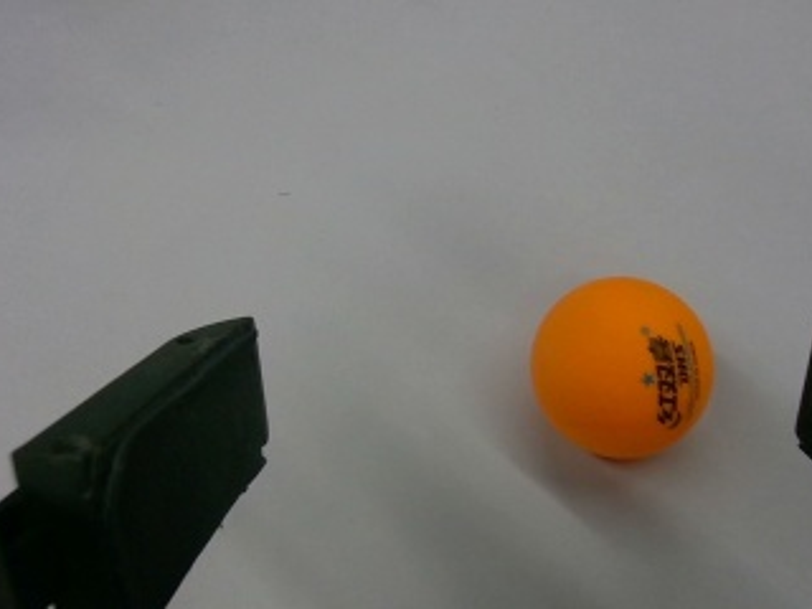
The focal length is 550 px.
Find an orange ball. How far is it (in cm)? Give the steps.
Pixel: (620, 346)
Edge pixels: (622, 277), (622, 458)
Size in the image = 458 - 277 = 181 px
True size ≈ 3.8 cm
Depth = focal length × true size / size in the image = 550 × 3.8 / 181 = 11.5 cm
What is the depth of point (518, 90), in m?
0.196
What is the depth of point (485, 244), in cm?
16.3
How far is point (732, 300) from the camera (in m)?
0.154
